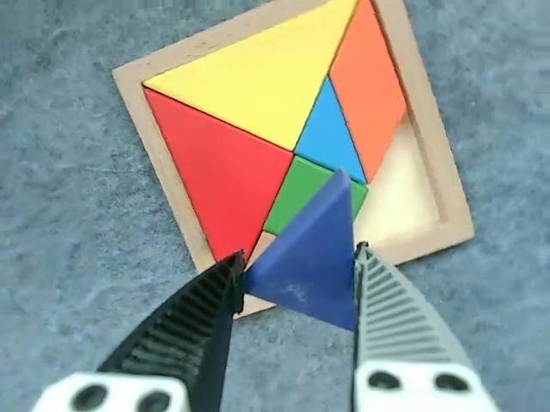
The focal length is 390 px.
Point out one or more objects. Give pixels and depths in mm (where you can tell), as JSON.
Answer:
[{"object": "dark blue triangle", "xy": [309, 270]}, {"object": "tray", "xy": [148, 129], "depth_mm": 166}, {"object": "red triangle", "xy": [219, 172], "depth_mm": 166}, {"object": "green square", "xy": [296, 196], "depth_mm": 167}]

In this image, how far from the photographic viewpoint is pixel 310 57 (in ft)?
0.519

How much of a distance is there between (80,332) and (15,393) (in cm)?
5.1

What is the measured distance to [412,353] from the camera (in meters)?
0.082

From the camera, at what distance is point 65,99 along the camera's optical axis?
0.173 m

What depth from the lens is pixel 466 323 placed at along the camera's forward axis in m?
0.184

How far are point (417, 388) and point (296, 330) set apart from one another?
4.70 inches

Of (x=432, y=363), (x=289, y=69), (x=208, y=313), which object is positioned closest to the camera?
(x=432, y=363)

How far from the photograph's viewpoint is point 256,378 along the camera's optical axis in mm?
192

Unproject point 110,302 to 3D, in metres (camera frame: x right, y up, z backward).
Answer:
(-0.079, -0.046, -0.188)

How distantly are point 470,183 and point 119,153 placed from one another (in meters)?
0.158

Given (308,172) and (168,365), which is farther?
(308,172)

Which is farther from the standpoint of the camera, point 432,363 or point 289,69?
point 289,69

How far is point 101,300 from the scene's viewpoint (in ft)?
0.616

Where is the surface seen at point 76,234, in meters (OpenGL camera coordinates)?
(-0.093, -0.013, -0.183)

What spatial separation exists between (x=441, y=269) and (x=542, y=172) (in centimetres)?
6.1

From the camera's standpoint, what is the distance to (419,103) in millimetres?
161

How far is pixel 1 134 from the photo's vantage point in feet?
0.578
